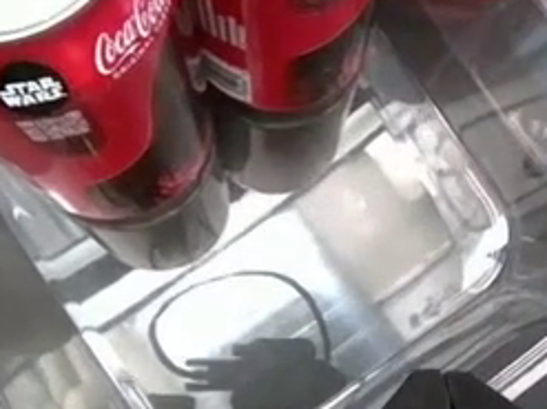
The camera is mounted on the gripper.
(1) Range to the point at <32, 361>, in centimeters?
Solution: 25.3
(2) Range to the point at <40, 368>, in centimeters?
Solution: 25.2
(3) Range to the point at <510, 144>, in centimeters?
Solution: 27.0
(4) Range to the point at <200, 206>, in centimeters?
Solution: 23.1
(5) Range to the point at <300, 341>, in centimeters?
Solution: 25.5
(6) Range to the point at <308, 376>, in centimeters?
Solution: 25.2
